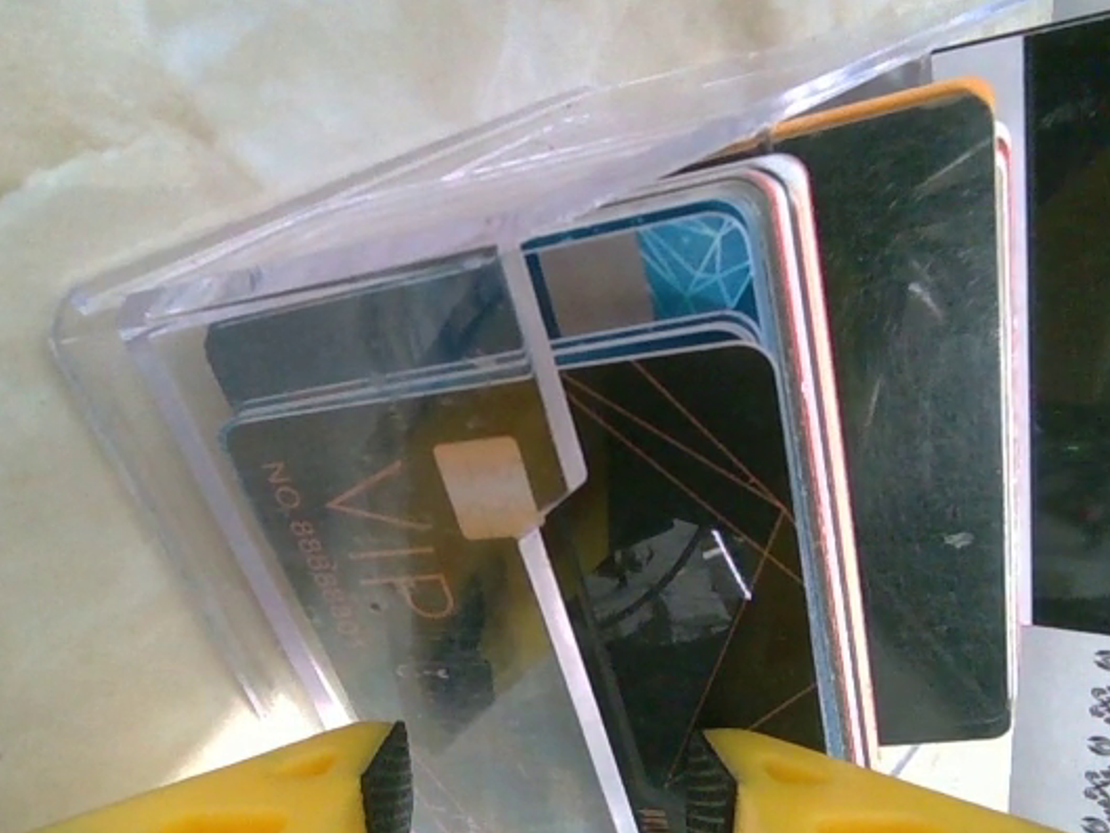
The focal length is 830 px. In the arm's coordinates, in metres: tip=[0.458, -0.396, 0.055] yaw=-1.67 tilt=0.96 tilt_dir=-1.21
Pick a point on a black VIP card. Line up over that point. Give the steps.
Black VIP card: pixel (672, 550)
Where the gripper would land: (551, 765)
Gap right in the image ≈ -0.005 m, after correcting for the viewing angle (in raw pixels, the point is right of the landing spot)
Gap up in the image ≈ 0.028 m
Image right, in the arm's axes = (cos(yaw), sin(yaw)) = (cos(-1.67), sin(-1.67)) = (-0.099, -0.995)
Image up, in the arm's axes = (-sin(yaw), cos(yaw)) = (0.995, -0.099)
Move = gap right × image right + gap up × image up = -0.005 × (-0.099, -0.995) + 0.028 × (0.995, -0.099) = (0.028, 0.002) m
Target = tip + move = (0.458, -0.396) + (0.028, 0.002) = (0.486, -0.394) m
Length of the move = √(0.028² + 0.002²) = 0.028 m
Lined up before moving (within 0.02 m)? 0.028 ≥ 0.02, so no
